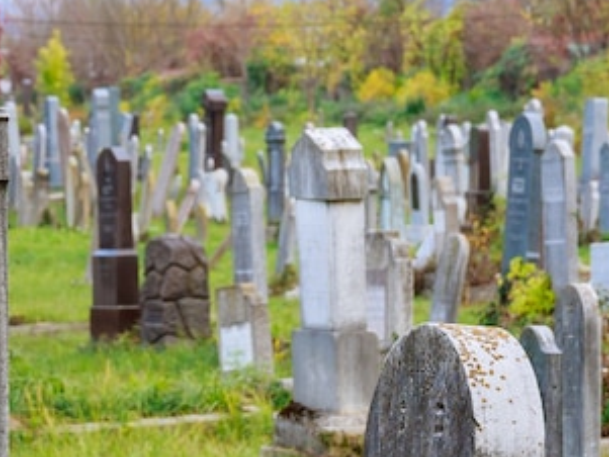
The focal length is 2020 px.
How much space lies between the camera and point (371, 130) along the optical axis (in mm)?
45073

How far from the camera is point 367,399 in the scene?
10899 mm

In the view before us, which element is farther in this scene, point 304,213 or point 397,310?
point 397,310

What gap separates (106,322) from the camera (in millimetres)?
16617

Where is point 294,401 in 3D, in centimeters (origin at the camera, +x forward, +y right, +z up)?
(1109, -6, -94)

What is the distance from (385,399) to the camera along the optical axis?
5.05 meters

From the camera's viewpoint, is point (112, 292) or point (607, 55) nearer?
point (112, 292)

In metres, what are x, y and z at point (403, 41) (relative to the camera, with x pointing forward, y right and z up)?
(54.67, 2.68, 5.06)

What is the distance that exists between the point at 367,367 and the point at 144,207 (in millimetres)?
15986

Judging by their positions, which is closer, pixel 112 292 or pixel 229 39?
pixel 112 292

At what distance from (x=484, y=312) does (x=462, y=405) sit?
11285 mm

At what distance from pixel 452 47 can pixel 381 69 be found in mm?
2582

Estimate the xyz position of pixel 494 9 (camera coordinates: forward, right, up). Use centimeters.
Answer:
(5446, 512, 591)

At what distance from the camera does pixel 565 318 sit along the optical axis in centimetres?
946

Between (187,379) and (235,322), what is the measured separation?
0.91 m

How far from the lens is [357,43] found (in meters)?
54.8

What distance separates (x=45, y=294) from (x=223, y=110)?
15.1 metres

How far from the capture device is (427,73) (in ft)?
165

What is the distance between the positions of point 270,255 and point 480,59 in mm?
28570

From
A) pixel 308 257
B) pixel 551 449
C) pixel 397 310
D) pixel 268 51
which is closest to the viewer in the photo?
pixel 551 449

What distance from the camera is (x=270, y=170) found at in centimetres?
2881

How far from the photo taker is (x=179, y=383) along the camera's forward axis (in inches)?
502

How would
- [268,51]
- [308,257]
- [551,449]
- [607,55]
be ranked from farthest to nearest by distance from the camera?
[268,51]
[607,55]
[308,257]
[551,449]
